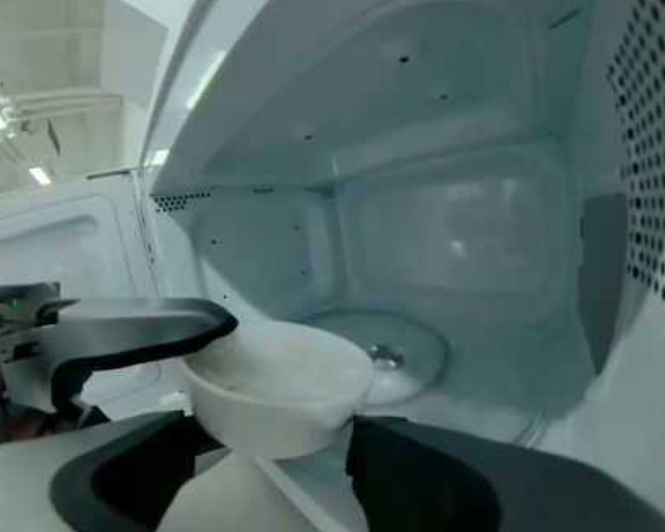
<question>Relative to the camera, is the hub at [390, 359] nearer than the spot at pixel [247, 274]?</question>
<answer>yes</answer>
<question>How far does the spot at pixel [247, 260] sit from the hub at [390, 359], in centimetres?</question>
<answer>18.6cm or so.</answer>
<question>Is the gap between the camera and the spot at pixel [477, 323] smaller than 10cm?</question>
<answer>no</answer>
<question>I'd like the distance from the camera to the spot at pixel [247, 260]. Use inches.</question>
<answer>Around 10.8in.</answer>
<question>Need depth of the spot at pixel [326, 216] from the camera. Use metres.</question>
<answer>I'd estimate 0.351m.</answer>
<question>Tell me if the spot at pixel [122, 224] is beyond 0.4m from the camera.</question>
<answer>no</answer>
